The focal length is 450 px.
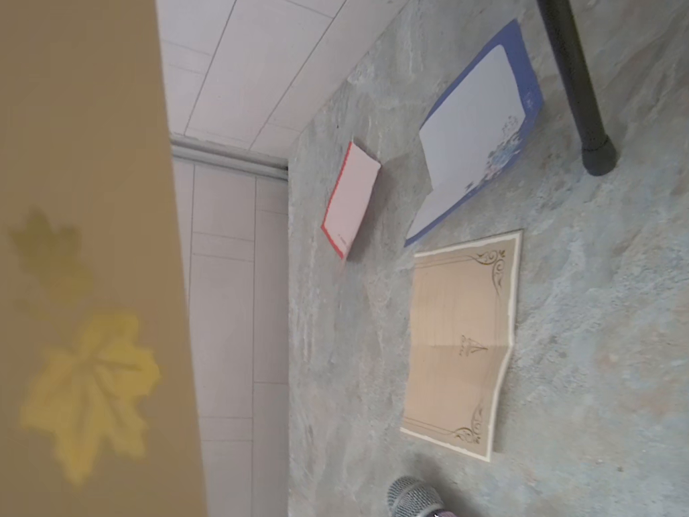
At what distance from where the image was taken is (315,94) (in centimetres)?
74.7

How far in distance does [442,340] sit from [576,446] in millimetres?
153

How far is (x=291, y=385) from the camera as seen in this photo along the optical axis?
29.78 inches

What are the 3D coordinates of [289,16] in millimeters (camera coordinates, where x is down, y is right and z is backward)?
(-277, -77, -615)

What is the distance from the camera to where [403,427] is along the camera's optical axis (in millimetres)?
504

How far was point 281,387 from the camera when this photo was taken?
31.57 inches

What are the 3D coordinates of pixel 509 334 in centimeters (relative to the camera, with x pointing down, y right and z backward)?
(6.5, 13.7, -42.7)

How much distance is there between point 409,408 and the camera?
1.663 ft

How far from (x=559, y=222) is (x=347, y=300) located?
11.72 inches

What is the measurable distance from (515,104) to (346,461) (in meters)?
0.420

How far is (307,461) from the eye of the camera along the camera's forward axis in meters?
0.680

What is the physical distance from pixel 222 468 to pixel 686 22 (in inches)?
27.99

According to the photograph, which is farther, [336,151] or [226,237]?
[226,237]

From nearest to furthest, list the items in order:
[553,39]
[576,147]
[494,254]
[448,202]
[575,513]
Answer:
[553,39], [575,513], [576,147], [494,254], [448,202]

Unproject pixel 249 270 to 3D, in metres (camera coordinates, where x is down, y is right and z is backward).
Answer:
(0.022, -0.180, -0.826)

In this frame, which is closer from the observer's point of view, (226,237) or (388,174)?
(388,174)

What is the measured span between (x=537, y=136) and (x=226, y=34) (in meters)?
0.404

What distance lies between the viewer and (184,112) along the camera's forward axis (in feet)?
2.440

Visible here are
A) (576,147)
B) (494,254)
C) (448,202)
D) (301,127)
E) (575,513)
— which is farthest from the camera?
(301,127)

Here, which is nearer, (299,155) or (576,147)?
(576,147)

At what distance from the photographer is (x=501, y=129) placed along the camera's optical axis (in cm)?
47.3

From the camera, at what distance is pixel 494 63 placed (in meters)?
0.490

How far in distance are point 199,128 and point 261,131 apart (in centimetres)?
10.8
